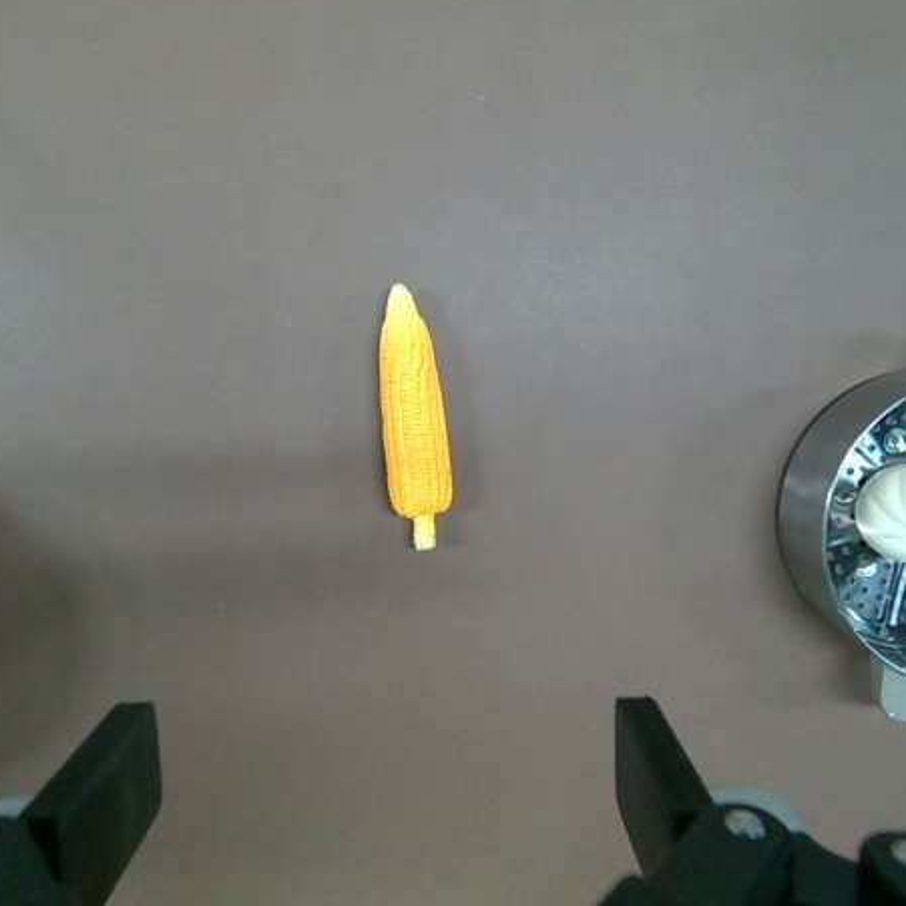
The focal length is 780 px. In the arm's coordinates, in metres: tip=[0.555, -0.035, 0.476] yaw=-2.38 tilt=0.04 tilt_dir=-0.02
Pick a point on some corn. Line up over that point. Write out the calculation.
Corn: pixel (416, 438)
Going straight down, the gripper lands at: (437, 454)
Gap right in the picture ≈ -0.015 m
Gap up in the picture ≈ 0.013 m
Picture right, in the arm's axes = (cos(yaw), sin(yaw)) = (cos(-2.38), sin(-2.38)) = (-0.724, -0.690)
Picture up, in the arm's axes = (-sin(yaw), cos(yaw)) = (0.690, -0.724)
Move = gap right × picture right + gap up × picture up = -0.015 × (-0.724, -0.690) + 0.013 × (0.690, -0.724) = (0.020, 0.001) m
New position = tip + move = (0.555, -0.035) + (0.020, 0.001) = (0.575, -0.034) m
Length of the move = √(0.020² + 0.001²) = 0.02002 m
Already lined up (within 0.02 m)? 0.02002 ≥ 0.02, so no
